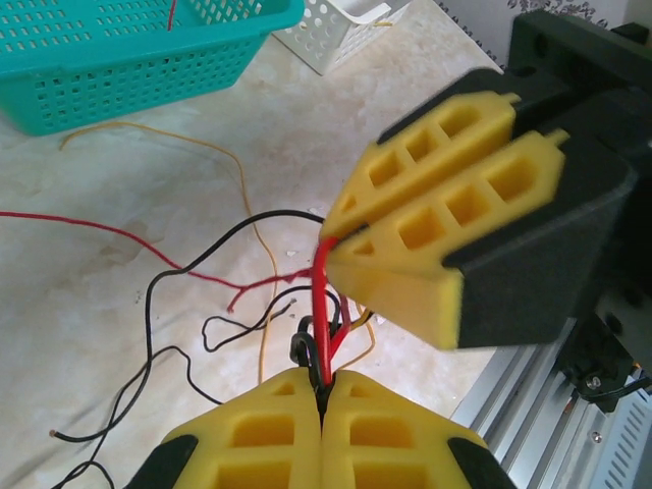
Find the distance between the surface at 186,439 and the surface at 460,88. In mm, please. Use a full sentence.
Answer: A string stretched from the surface at 186,439 to the surface at 460,88 would measure 111 mm.
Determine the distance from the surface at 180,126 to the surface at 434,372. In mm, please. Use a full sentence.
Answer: Taking depth into account, the surface at 180,126 and the surface at 434,372 are 315 mm apart.
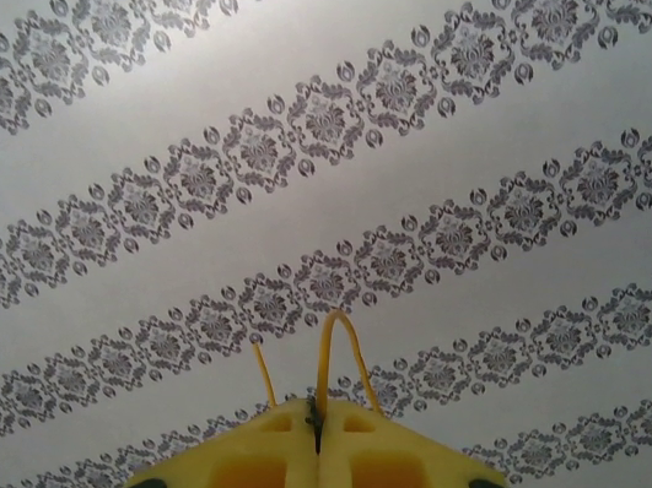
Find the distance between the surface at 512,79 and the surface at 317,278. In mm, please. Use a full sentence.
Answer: A string stretched from the surface at 512,79 to the surface at 317,278 would measure 227 mm.
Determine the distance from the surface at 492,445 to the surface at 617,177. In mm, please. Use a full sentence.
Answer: Taking depth into account, the surface at 492,445 and the surface at 617,177 are 297 mm apart.
